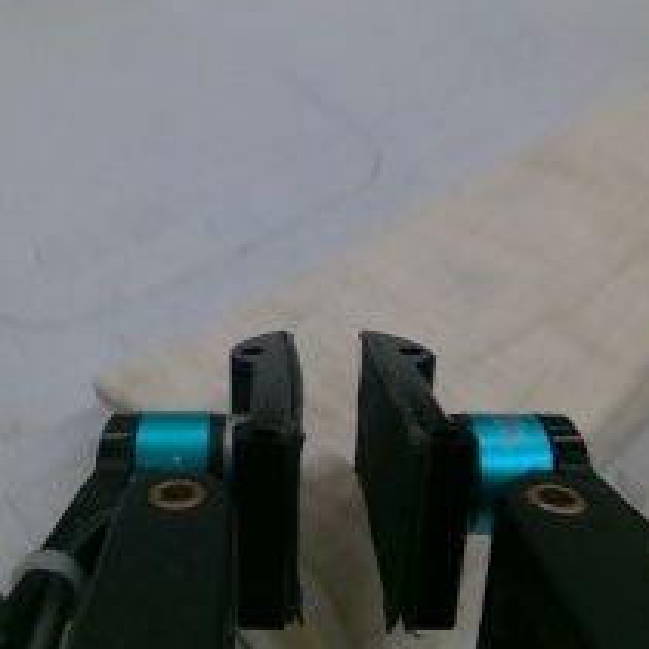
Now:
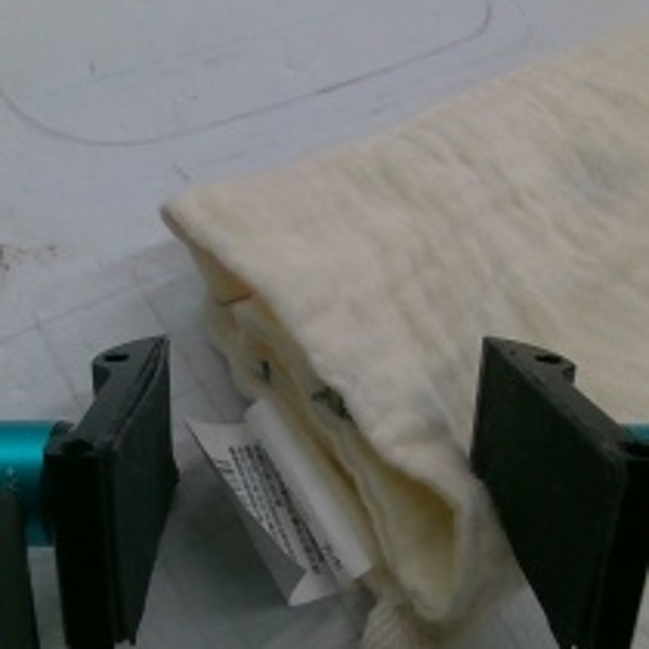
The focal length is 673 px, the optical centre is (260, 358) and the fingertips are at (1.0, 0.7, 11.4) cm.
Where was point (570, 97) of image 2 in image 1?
[435, 231]
